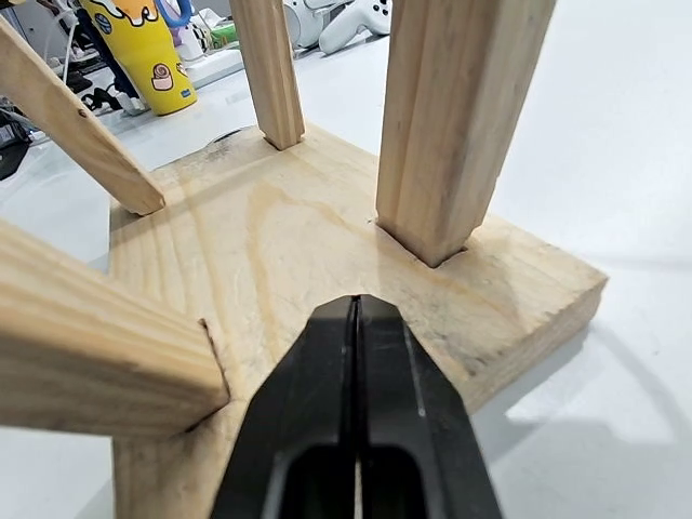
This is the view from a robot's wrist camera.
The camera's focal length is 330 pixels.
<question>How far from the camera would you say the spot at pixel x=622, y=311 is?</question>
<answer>10.7 cm</answer>
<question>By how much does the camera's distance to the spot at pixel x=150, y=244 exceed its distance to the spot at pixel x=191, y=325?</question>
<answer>5.9 cm</answer>
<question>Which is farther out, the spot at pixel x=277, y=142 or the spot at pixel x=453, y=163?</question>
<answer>the spot at pixel x=277, y=142</answer>
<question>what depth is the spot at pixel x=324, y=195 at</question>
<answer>16.4 cm</answer>
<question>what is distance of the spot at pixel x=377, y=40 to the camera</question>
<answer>45.4 cm</answer>
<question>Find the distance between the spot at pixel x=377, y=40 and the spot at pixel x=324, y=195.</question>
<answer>41.4 cm</answer>
